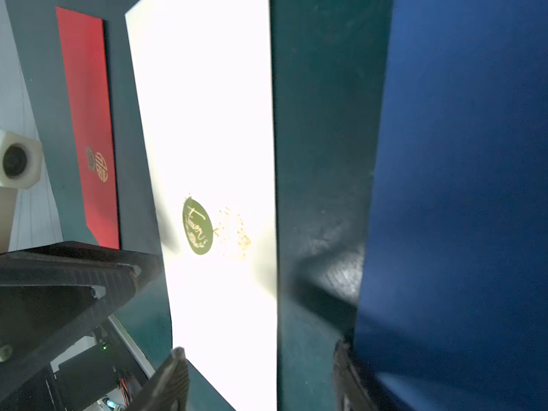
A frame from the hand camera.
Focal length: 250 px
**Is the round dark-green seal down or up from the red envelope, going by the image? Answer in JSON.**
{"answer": "down"}

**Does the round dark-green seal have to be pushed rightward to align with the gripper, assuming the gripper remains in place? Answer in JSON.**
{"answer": true}

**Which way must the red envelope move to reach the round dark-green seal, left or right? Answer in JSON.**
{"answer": "right"}

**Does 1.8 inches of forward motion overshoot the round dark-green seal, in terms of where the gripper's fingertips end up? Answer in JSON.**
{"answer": false}

